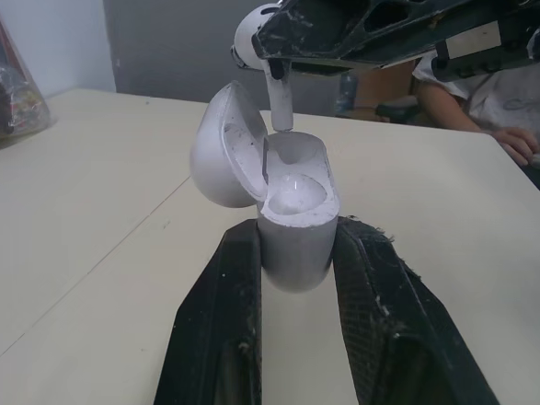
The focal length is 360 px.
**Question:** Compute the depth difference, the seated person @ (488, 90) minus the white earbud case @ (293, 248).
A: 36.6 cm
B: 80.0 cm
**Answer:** B

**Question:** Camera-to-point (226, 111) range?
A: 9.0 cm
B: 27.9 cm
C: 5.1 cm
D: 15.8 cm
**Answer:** A

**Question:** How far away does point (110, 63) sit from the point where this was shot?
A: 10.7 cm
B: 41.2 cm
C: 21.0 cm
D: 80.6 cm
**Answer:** D

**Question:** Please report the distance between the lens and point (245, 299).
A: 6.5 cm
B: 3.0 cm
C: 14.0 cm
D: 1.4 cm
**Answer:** A

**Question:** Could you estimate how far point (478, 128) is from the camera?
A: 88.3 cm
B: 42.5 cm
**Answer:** A

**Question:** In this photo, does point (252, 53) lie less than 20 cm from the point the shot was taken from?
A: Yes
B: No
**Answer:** A

